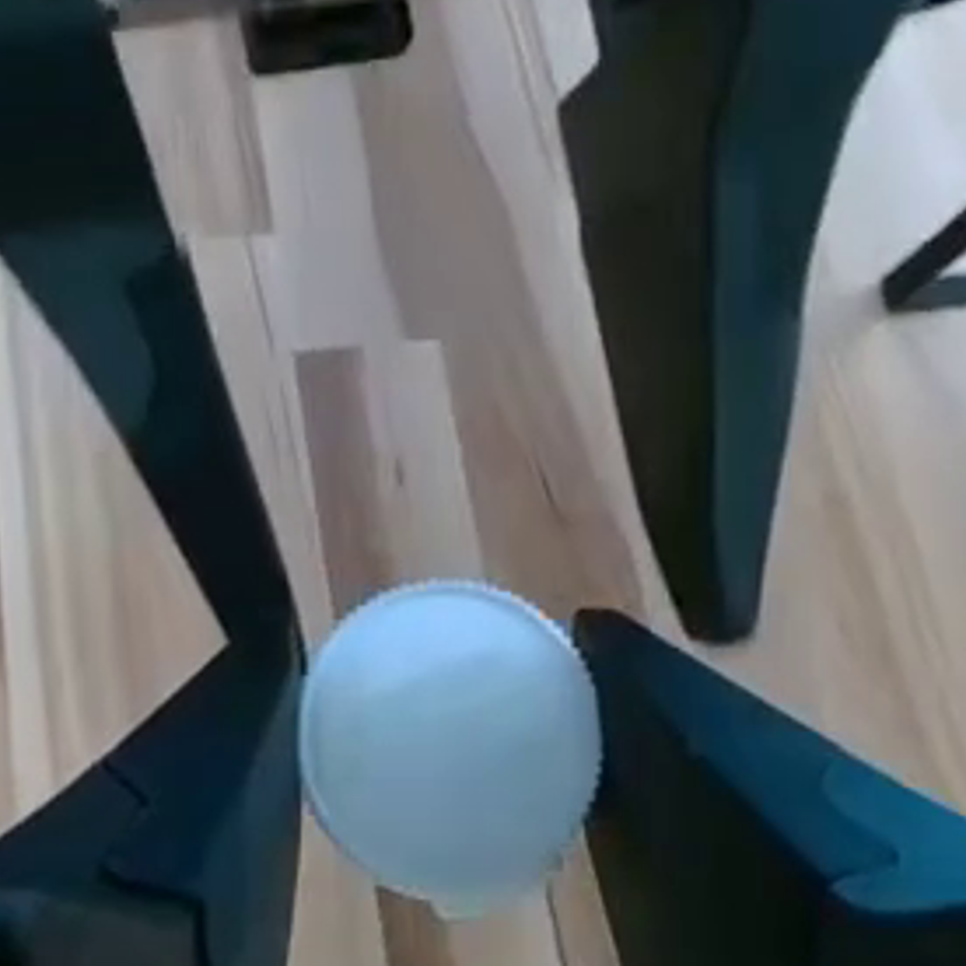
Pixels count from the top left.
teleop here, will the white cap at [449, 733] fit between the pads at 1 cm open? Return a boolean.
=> false
